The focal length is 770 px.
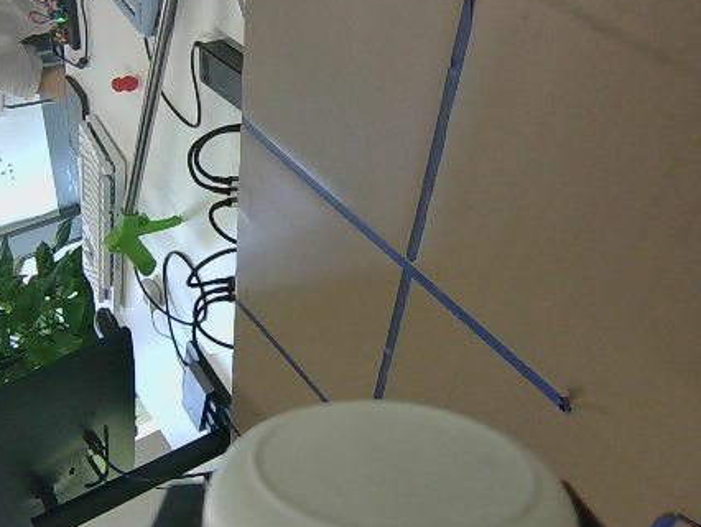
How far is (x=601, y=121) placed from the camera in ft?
1.346

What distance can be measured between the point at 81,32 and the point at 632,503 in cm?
103.7

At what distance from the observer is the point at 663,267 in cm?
41.3

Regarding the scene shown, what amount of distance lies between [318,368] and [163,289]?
572mm

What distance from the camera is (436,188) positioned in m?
0.531

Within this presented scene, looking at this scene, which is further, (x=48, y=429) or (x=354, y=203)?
(x=48, y=429)

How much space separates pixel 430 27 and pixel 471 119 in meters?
0.064

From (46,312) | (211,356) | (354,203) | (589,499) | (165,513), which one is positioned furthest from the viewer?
(46,312)

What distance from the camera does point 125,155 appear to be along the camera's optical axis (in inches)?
47.32

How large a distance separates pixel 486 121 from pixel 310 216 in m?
0.241

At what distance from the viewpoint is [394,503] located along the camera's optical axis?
11.9 cm

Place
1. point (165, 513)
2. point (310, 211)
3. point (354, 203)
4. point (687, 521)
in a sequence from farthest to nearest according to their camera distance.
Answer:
point (310, 211)
point (354, 203)
point (687, 521)
point (165, 513)

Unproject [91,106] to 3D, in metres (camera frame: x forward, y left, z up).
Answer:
(1.247, 0.431, 0.262)

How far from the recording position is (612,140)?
0.409 metres

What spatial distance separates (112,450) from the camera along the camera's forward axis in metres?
1.177

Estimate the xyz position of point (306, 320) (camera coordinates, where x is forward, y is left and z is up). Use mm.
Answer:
(755, 43, -56)

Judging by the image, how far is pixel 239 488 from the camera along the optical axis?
0.122 meters

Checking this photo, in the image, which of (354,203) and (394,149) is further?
(354,203)

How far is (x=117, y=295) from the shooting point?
1.481 metres

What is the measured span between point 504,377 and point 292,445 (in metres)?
0.435

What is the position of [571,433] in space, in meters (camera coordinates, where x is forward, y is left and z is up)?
(0.514, -0.145, -0.111)

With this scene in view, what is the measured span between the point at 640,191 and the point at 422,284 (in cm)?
20.9

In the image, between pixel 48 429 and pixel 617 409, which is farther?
pixel 48 429
